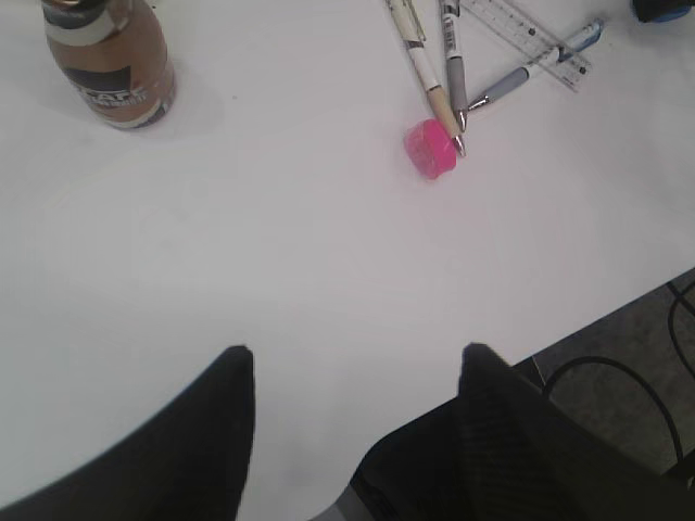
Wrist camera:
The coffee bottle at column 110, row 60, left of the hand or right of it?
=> Left.
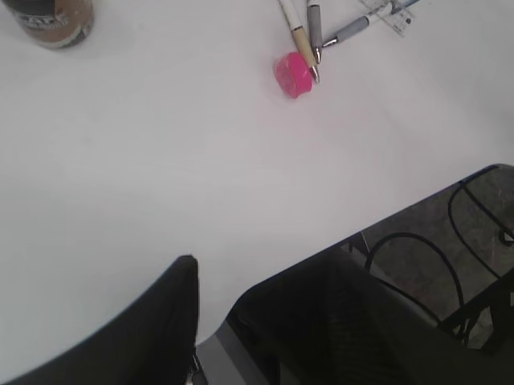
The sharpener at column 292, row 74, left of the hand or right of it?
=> Right.
